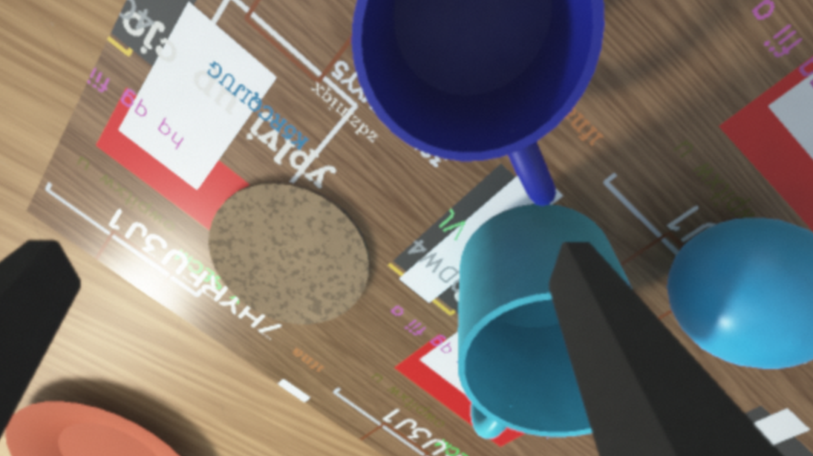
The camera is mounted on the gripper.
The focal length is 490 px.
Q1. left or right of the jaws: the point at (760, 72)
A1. right

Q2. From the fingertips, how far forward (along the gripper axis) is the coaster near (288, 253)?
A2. 14.0 centimeters

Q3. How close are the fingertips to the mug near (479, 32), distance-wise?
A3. 16.0 centimeters

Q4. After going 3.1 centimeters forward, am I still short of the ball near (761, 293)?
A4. yep

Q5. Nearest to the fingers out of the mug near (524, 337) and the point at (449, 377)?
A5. the mug near (524, 337)

